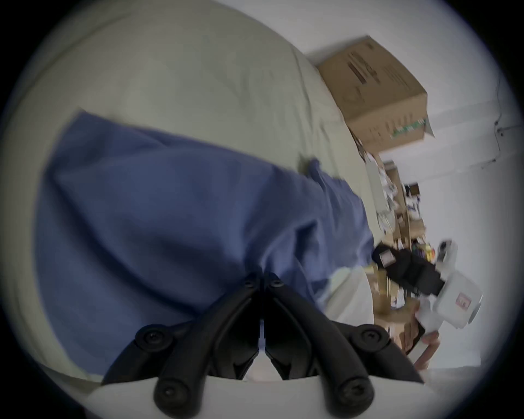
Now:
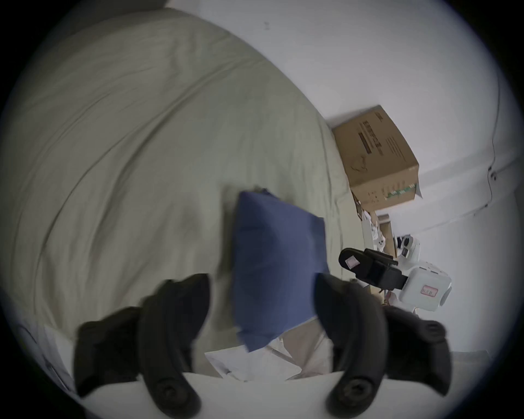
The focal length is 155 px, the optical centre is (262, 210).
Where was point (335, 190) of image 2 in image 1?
[321, 112]
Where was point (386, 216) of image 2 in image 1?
[392, 163]
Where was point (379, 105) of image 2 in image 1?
[368, 36]
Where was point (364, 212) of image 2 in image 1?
[367, 154]
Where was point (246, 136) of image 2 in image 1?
out of view
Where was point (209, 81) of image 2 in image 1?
out of view
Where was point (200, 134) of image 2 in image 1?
out of view
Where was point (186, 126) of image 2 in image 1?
out of view
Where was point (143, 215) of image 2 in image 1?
out of view
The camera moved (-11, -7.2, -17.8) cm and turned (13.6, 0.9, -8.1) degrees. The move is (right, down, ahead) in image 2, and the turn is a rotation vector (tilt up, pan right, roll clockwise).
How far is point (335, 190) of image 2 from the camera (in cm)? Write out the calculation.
Match in image 1: (321, 112)
Lens distortion: too large to triangulate
Depth by eye ≈ 57.8 cm
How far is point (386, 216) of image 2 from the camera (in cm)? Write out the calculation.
Match in image 1: (392, 163)
Lens distortion: too large to triangulate
Depth by eye ≈ 225.8 cm
